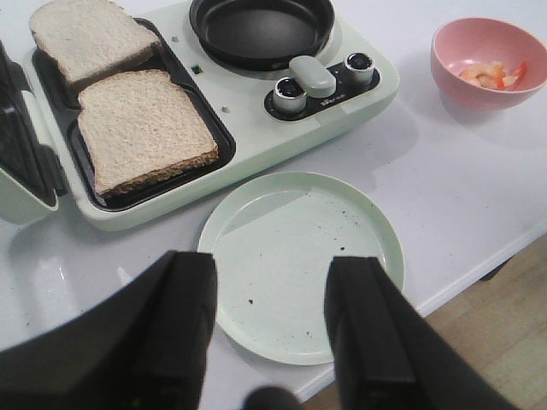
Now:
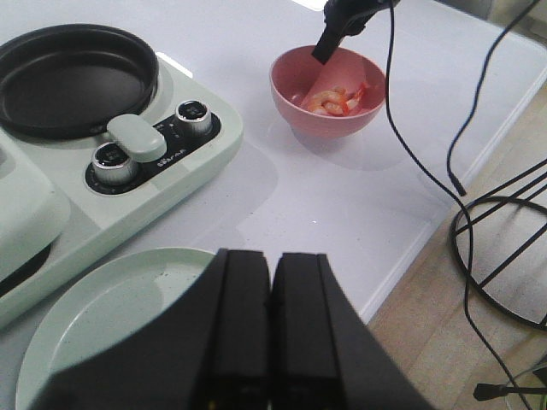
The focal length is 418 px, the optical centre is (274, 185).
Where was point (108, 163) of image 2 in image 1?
[286, 94]
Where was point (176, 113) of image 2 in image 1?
[344, 61]
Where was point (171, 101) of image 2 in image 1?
[338, 51]
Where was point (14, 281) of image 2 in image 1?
[209, 169]
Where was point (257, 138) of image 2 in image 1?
[405, 98]
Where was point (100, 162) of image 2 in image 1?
[279, 92]
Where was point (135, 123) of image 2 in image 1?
[312, 64]
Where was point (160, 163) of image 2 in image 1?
[323, 103]
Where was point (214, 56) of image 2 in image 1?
[377, 16]
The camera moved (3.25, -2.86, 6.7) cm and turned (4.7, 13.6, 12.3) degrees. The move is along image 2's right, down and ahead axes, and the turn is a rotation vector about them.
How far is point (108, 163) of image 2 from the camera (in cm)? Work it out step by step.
Match in image 1: (286, 94)
Lens distortion: small
Corrected for the turn = (286, 94) rotated by (-4.7, -13.6, -12.3) degrees = (170, 138)
Disparity in x = 170 - 108 = 62 px
Pixels from centre = 170 - 274 = -104 px
Depth = (focal length * move right - pixels from centre * move ahead) / disparity = (418 * 3.25 - (-104) * 6.7) / 62 = (1358.5 - (-696.8)) / 62 = 2055.3 / 62 = 33.2 cm
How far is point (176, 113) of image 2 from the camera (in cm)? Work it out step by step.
Match in image 1: (344, 61)
Lens distortion: small
Corrected for the turn = (344, 61) rotated by (-4.7, -13.6, -12.3) degrees = (221, 97)
Disparity in x = 221 - 176 = 45 px
Pixels from centre = 221 - 274 = -53 px
Depth = (focal length * move right - pixels from centre * move ahead) / disparity = (418 * 3.25 - (-53) * 6.7) / 45 = (1358.5 - (-355.1)) / 45 = 1713.6 / 45 = 38.1 cm
